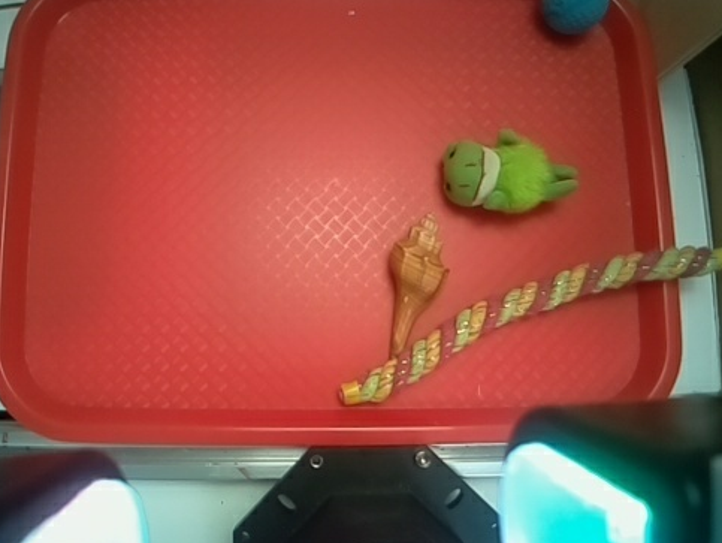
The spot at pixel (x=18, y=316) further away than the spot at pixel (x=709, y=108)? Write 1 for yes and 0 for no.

0

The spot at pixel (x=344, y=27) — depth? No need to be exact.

Relative to the camera, the spot at pixel (x=344, y=27) sits at a depth of 313 mm.

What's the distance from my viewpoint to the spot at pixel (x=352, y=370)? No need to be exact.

Looking through the camera, the spot at pixel (x=352, y=370) is about 282 mm away.

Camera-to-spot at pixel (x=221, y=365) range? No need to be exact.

Seen from the camera, the spot at pixel (x=221, y=365) lies at a depth of 279 mm.

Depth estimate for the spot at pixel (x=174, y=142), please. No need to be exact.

From the viewpoint of this photo, the spot at pixel (x=174, y=142) is 296 mm away.

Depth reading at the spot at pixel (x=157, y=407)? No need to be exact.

The spot at pixel (x=157, y=407) has a depth from the camera of 274 mm.

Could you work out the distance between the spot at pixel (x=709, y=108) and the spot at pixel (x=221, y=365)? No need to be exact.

The distance from the spot at pixel (x=709, y=108) to the spot at pixel (x=221, y=365) is 342 mm.

